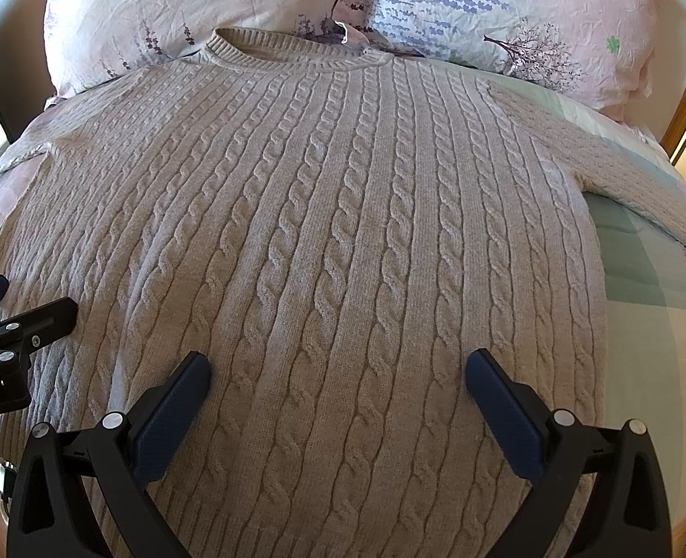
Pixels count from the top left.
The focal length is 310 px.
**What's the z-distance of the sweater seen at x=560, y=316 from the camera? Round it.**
That's 0.12m.

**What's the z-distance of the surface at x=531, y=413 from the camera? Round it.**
That's 0.07m.

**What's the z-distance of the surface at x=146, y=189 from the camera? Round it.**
That's 0.14m.

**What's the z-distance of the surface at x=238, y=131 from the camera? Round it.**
That's 0.17m.

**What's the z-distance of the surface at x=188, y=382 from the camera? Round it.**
That's 0.09m.

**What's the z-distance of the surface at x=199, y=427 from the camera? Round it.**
That's 0.09m.

